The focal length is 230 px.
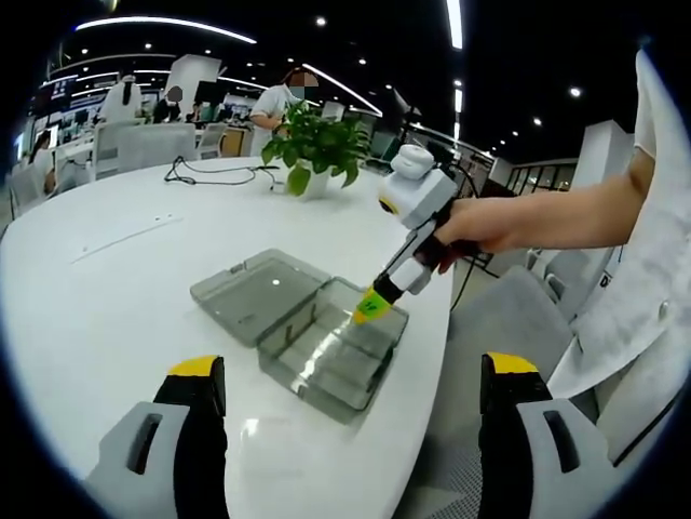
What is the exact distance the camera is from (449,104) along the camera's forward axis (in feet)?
12.371

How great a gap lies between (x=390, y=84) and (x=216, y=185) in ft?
16.261

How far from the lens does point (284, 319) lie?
0.229 meters

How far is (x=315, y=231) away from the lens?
0.527m

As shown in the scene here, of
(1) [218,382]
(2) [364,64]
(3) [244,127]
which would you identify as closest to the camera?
(1) [218,382]

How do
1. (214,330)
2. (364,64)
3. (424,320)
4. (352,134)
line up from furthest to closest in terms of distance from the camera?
(364,64), (352,134), (424,320), (214,330)

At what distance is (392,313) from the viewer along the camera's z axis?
292 mm

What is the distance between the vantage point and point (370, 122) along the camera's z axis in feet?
15.882

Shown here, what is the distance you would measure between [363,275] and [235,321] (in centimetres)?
26.0

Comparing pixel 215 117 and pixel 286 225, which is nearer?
pixel 286 225

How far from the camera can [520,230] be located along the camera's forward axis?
19.0 centimetres

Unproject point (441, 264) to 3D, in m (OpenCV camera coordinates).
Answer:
(0.107, 0.007, 0.254)

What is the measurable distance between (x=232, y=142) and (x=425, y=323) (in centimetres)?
484.6

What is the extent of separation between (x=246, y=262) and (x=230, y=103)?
5.651m

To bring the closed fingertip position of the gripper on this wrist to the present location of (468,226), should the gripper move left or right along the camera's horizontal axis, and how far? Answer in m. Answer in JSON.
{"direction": "right", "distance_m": 0.110}

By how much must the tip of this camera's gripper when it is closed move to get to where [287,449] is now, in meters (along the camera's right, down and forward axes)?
(-0.059, 0.109, 0.026)

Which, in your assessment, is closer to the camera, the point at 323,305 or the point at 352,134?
the point at 323,305

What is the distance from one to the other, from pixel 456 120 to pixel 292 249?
567.4cm

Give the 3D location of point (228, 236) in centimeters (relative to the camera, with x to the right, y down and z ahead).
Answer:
(-24.0, -4.3, 40.1)

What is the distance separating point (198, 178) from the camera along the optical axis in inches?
24.93

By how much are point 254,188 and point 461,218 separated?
2.178ft

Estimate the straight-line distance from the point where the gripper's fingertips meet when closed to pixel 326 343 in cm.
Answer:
16.1

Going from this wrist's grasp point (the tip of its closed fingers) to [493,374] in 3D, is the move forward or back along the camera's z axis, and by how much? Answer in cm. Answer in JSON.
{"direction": "back", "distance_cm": 3.9}

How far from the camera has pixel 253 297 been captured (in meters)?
0.258

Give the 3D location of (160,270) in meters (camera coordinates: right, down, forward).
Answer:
(-0.292, 0.020, 0.259)

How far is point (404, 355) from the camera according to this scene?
0.281 m
